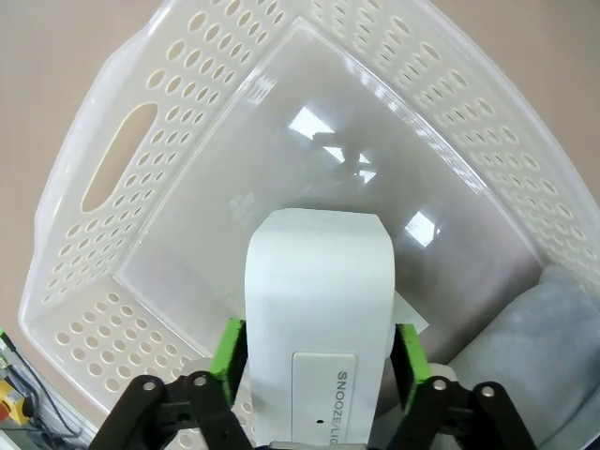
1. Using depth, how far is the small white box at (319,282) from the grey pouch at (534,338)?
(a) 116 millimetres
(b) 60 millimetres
(a)
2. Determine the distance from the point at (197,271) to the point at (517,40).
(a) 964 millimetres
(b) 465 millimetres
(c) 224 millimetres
(c)
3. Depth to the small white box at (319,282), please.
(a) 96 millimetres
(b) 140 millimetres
(a)
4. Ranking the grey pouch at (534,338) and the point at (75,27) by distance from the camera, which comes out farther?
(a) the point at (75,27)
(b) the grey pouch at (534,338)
(a)
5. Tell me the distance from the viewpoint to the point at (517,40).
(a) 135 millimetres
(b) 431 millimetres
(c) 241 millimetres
(a)
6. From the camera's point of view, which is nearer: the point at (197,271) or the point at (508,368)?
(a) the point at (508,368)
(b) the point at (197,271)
(a)
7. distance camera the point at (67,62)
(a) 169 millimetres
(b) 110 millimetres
(a)
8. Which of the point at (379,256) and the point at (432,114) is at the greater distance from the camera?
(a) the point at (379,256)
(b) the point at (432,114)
(b)
